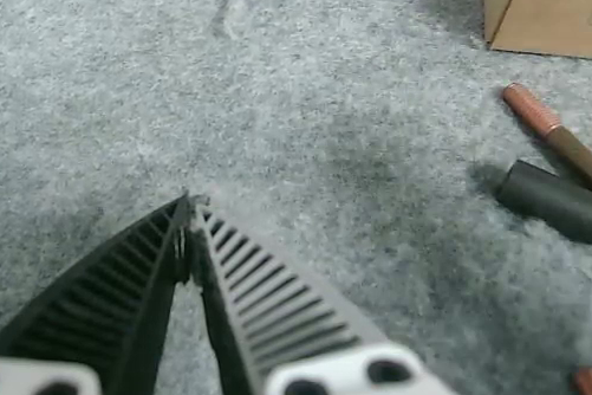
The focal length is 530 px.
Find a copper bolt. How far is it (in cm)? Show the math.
Pixel: (518, 96)
Edges: (507, 88), (553, 129)
Size in the image = sqrt((553 - 507)^2 + (129 - 88)^2) = 62 px
Real size ≈ 2.6 cm
Depth = focal length * real size / size in the image = 530 * 2.6 / 62 = 22.2 cm
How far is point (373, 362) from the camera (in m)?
0.076
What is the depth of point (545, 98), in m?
0.232
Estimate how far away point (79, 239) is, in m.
0.213
